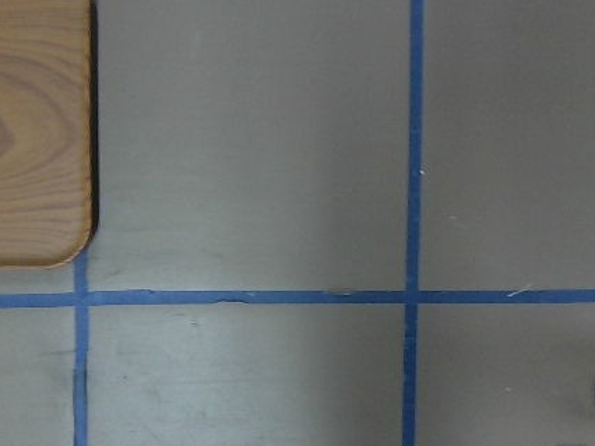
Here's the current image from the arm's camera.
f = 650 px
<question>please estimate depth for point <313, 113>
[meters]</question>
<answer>0.473 meters</answer>
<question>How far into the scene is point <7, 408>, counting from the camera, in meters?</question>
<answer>0.471 meters</answer>
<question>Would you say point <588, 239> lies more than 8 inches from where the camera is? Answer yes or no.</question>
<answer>yes</answer>
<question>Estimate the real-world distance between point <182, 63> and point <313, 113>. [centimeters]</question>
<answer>10.2 centimeters</answer>
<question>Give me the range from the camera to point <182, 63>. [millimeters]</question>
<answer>469 millimeters</answer>
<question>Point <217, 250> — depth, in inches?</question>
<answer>18.7 inches</answer>
